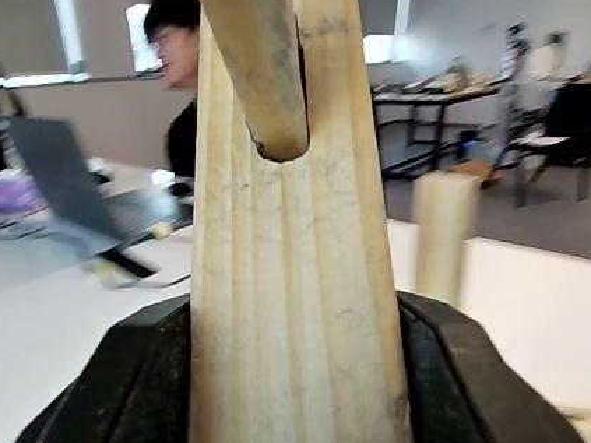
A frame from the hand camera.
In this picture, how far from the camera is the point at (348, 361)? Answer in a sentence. The distance between the lens and the point at (348, 361) is 7.4 cm.
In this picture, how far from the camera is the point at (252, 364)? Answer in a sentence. The distance between the lens and the point at (252, 364) is 7.7 cm.
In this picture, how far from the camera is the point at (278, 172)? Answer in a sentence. The distance between the lens and the point at (278, 172) is 9.2 cm.
